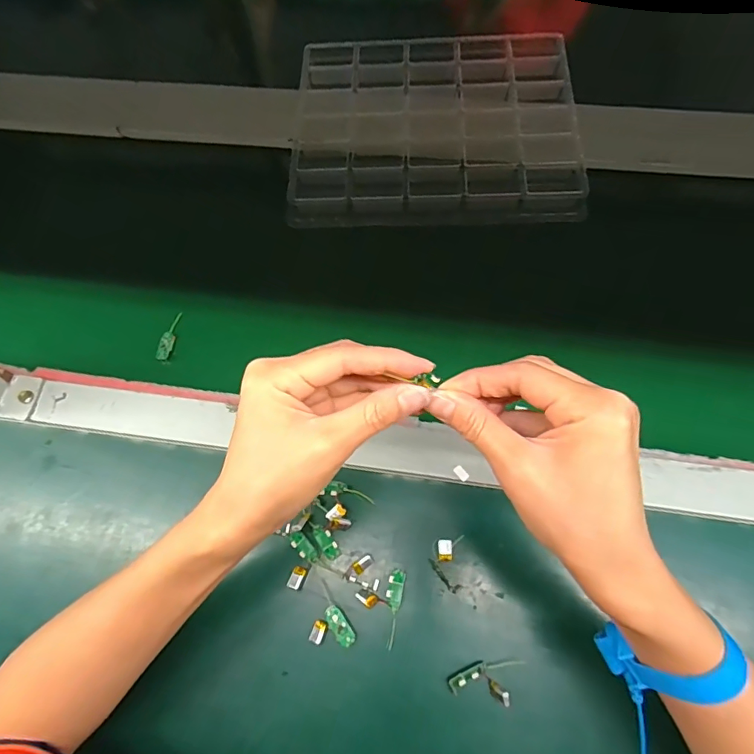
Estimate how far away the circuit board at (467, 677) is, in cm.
33.0
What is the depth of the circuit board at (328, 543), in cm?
36.8
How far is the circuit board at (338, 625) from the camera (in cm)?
34.1
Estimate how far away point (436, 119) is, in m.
0.500
